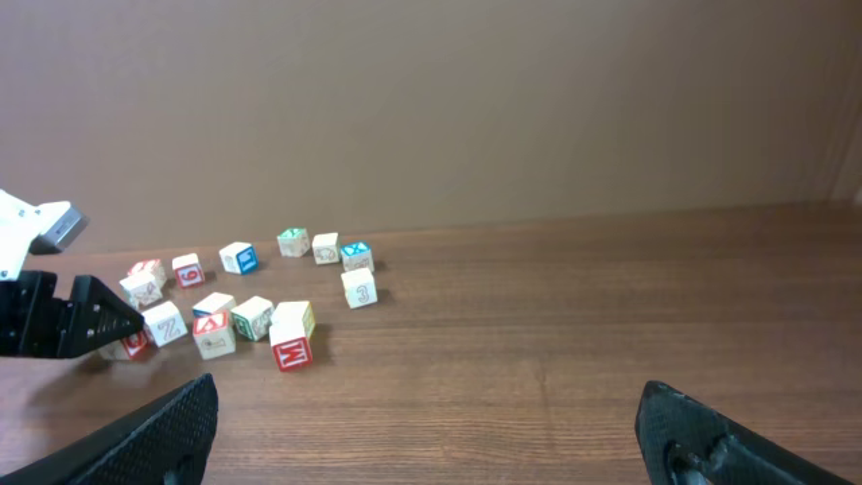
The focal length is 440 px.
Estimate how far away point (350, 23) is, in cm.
52.1
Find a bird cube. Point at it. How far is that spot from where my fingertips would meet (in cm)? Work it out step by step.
Where the fingertips would meet: at (425, 402), depth ~ 9.5 cm
Bird cube: at (213, 336), depth ~ 40.3 cm
Forward = object depth - fingertip depth = 40.3 - 9.5 = 30.8 cm
Right of the fingertips ~ -19.7 cm
Down from the fingertips ~ 5.3 cm
Straight-line distance = sqrt(forward**2 + right**2 + down**2) = sqrt(30.8**2 + (-19.7)**2 + 5.3**2) = 36.9 cm
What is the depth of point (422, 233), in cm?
62.0
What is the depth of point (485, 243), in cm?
57.3
